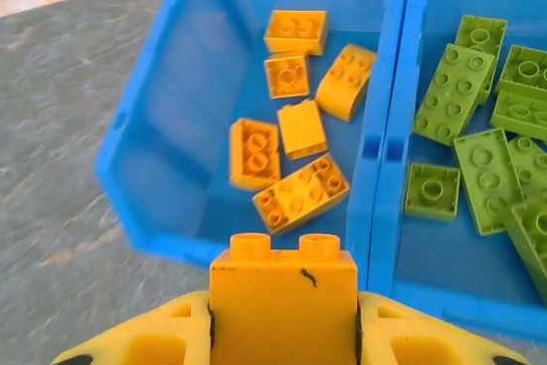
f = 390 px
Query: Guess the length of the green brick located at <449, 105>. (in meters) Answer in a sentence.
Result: The estimated length of the green brick located at <449, 105> is 0.064m.
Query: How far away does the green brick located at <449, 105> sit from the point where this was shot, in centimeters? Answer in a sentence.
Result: The depth of the green brick located at <449, 105> is 25.9cm.
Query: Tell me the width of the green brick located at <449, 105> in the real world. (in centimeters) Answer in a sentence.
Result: To fit around the green brick located at <449, 105>, the fingers should spread 3.3cm.
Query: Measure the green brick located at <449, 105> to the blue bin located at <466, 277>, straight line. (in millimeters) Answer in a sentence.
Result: A string stretched from the green brick located at <449, 105> to the blue bin located at <466, 277> would measure 114mm.
